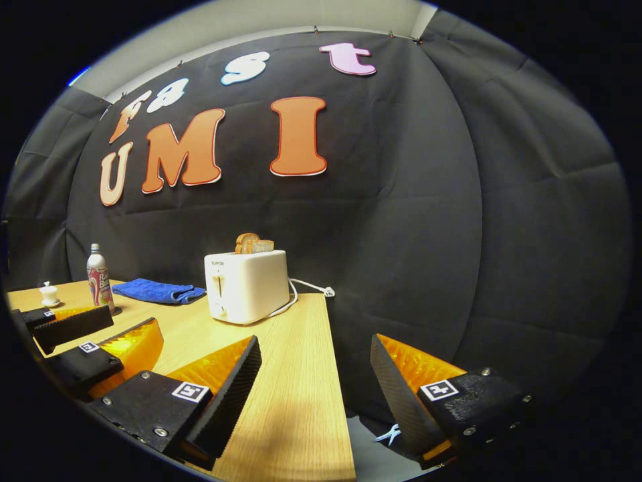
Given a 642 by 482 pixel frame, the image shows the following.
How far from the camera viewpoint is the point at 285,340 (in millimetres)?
341

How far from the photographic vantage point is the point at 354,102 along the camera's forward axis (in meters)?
0.523

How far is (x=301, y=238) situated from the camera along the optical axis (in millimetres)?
604

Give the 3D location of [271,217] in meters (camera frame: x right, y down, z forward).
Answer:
(-0.139, -0.076, 0.587)

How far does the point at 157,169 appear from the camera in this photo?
536 millimetres

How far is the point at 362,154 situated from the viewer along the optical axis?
560 millimetres

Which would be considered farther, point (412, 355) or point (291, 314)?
point (291, 314)

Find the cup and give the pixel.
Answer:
(48, 294)

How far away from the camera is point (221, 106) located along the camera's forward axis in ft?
1.677

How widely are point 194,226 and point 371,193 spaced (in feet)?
1.783

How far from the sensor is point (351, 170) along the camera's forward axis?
569 millimetres

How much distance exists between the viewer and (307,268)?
2.041 ft

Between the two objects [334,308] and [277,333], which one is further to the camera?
[334,308]

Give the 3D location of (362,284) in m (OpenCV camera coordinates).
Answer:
(0.123, 0.144, 0.606)

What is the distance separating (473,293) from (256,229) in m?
0.612

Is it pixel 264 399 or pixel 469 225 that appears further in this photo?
pixel 469 225

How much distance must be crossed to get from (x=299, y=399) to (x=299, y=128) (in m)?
0.675

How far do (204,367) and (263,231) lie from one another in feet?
1.743
